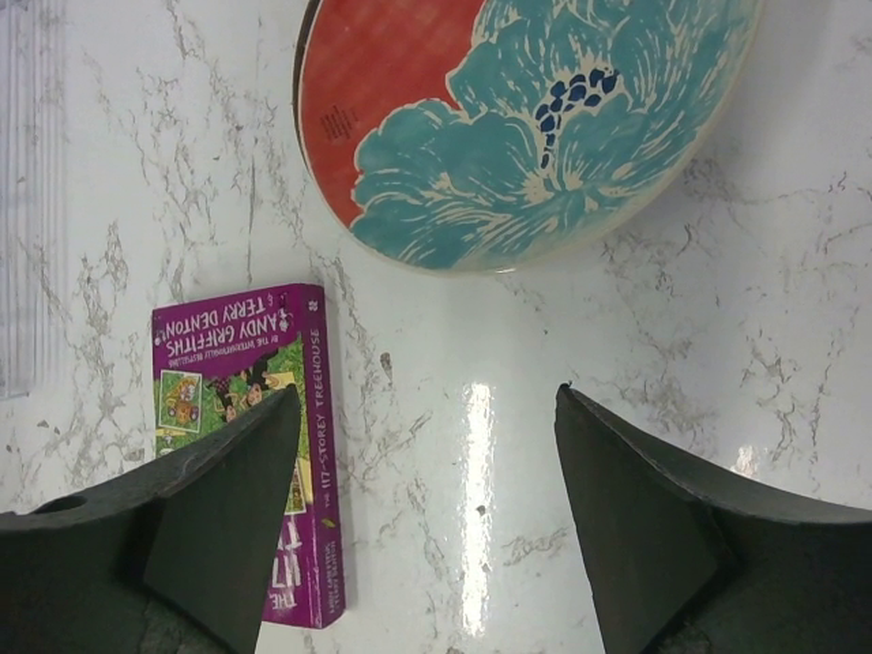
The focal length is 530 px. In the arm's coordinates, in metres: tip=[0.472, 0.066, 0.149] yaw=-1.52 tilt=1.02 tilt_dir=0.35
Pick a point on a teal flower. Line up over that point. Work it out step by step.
Teal flower: pixel (582, 96)
Where the gripper would land: (544, 389)
Gap right in the image ≈ 0.030 m
Gap up in the image ≈ 0.126 m
Image right, in the arm's axes = (cos(yaw), sin(yaw)) = (cos(-1.52), sin(-1.52)) = (0.051, -0.999)
Image up, in the arm's axes = (-sin(yaw), cos(yaw)) = (0.999, 0.051)
Move = gap right × image right + gap up × image up = 0.030 × (0.051, -0.999) + 0.126 × (0.999, 0.051) = (0.127, -0.024) m
New position = tip + move = (0.472, 0.066) + (0.127, -0.024) = (0.599, 0.042) m
Length of the move = √(0.127² + (-0.024)²) = 0.129 m
Already lined up (within 0.02 m)? 0.129 ≥ 0.02, so no
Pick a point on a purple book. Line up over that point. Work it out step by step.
Purple book: pixel (228, 350)
Where the gripper would land: (544, 389)
Gap right in the image ≈ -0.193 m
Gap up in the image ≈ 0.024 m
Image right, in the arm's axes = (cos(yaw), sin(yaw)) = (cos(-1.52), sin(-1.52)) = (0.051, -0.999)
Image up, in the arm's axes = (-sin(yaw), cos(yaw)) = (0.999, 0.051)
Move = gap right × image right + gap up × image up = -0.193 × (0.051, -0.999) + 0.024 × (0.999, 0.051) = (0.014, 0.194) m
New position = tip + move = (0.472, 0.066) + (0.014, 0.194) = (0.486, 0.260) m
Length of the move = √(0.014² + 0.194²) = 0.195 m
Already lined up (within 0.02 m)? 0.195 ≥ 0.02, so no
